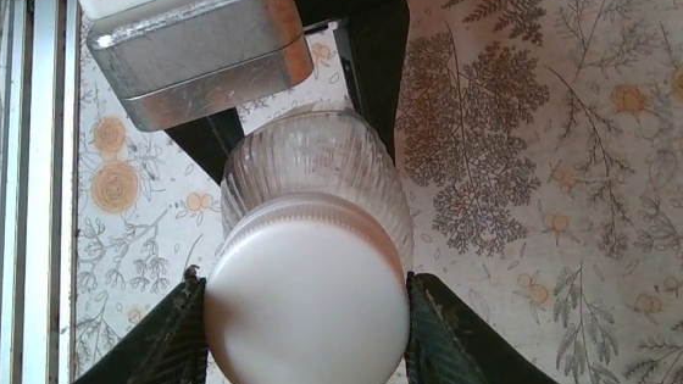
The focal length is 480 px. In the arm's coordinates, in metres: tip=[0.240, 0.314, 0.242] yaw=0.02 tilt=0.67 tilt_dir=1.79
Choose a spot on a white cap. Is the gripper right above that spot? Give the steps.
White cap: at (307, 305)
Going straight down, the gripper lands at: (304, 301)
Gap right in the image: about 0.002 m
Gap up in the image: about 0.001 m
Image right, in the arm's axes = (cos(yaw), sin(yaw)) = (cos(0.02), sin(0.02)) = (1.000, 0.020)
Image up, in the arm's axes = (-sin(yaw), cos(yaw)) = (-0.020, 1.000)
Move = gap right * image right + gap up * image up = 0.002 * (1.000, 0.020) + 0.001 * (-0.020, 1.000) = (0.002, 0.001) m
New position = tip + move = (0.240, 0.314) + (0.002, 0.001) = (0.242, 0.315) m
Distance to move = sqrt(0.002^2 + 0.001^2) = 0.002 m
Lined up (within 0.02 m)? 0.002 < 0.02, so yes
